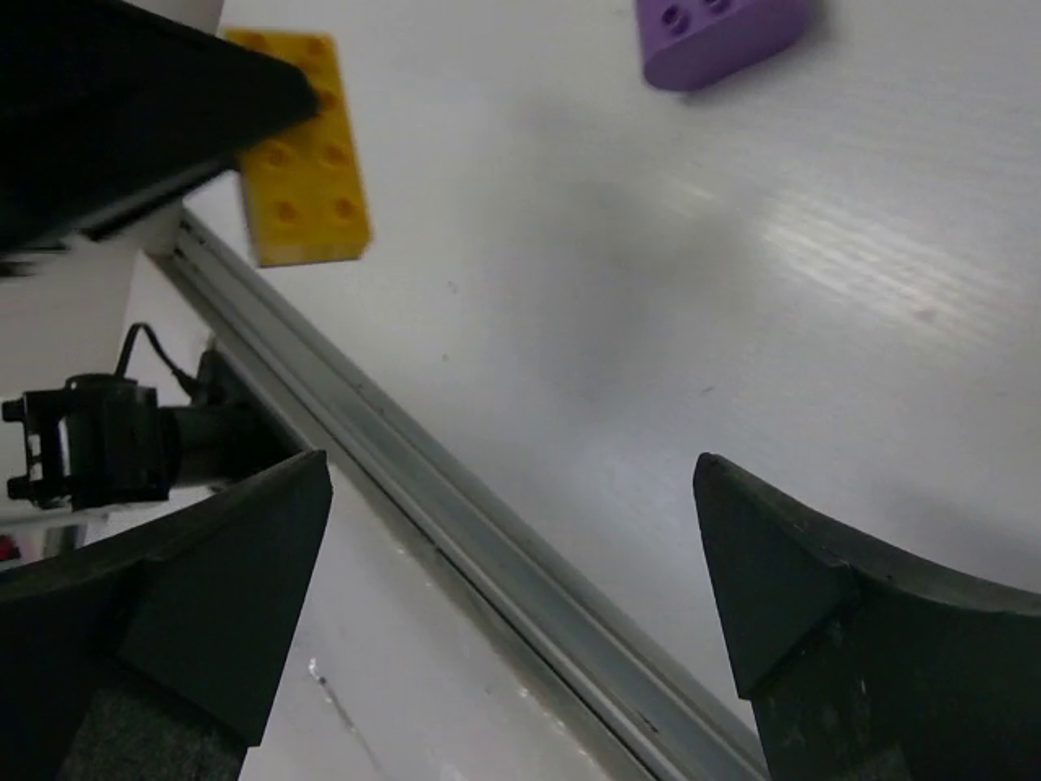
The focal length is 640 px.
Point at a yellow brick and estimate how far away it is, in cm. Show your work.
Location: (301, 178)
Opposite edges: (241, 153), (352, 133)
Size in pixels = √((352 - 241)² + (153 - 133)²) = 113 px
Actual size ≈ 3.1 cm
Depth = focal length · actual size / size in pixels = 640 · 3.1 / 113 = 17.6 cm
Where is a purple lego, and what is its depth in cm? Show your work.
Location: (695, 41)
Opposite edges: (641, 45), (788, 45)
Size in pixels = 788 - 641 = 147 px
Actual size ≈ 5.5 cm
Depth = focal length · actual size / size in pixels = 640 · 5.5 / 147 = 23.9 cm
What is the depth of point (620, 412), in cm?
29.2
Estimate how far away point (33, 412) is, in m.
0.379
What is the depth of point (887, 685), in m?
0.068
